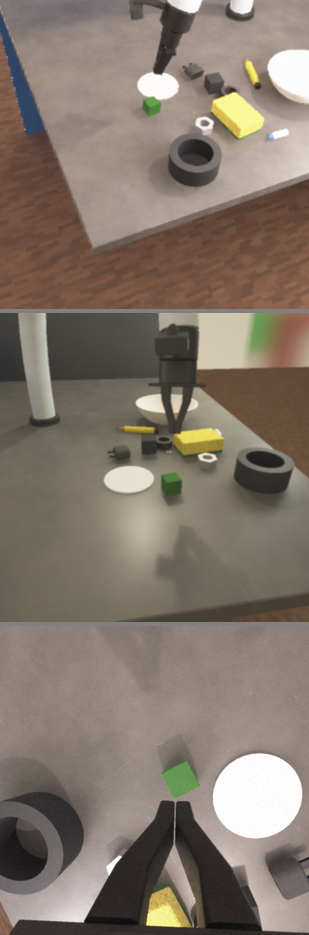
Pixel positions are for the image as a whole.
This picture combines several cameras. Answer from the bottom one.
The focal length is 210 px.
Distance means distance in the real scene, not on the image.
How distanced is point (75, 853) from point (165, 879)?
12.1 centimetres

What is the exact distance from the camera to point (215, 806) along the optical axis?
9.92 inches

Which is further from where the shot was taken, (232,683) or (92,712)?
(92,712)

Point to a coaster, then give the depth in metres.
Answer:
(257, 795), 0.243 metres

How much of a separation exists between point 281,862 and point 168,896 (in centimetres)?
14.3

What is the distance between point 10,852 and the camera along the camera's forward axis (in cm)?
28.3

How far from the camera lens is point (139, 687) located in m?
0.247

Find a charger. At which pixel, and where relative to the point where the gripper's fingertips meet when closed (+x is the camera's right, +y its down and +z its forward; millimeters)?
(292,877), offset (145, 89, 90)

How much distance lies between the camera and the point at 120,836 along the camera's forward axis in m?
0.280

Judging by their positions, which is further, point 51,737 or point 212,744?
point 51,737

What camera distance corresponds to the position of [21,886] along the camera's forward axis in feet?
0.834

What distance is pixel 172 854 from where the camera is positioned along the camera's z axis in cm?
27.4

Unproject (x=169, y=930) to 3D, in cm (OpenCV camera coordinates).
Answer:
(0.5, 4.6, 6.5)

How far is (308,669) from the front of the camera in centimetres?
21.8

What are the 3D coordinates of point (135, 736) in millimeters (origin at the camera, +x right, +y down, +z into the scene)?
(-22, -52, 257)

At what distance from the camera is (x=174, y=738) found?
250mm

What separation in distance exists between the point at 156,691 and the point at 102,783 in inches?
5.06

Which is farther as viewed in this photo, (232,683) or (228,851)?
(228,851)

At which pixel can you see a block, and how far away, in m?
(180, 778), 0.226 m
